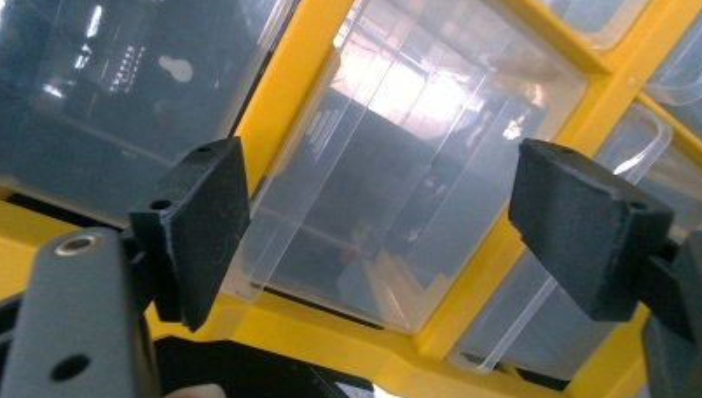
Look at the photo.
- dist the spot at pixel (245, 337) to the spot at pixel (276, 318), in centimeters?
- 1.2 centimeters
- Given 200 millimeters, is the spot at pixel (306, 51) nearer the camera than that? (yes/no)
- Yes
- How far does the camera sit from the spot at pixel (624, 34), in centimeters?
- 11.9 centimeters
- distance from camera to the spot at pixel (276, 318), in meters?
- 0.122 meters
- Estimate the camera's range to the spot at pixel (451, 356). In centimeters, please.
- 14.8 centimeters
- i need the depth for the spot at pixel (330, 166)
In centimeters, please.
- 11.0 centimeters
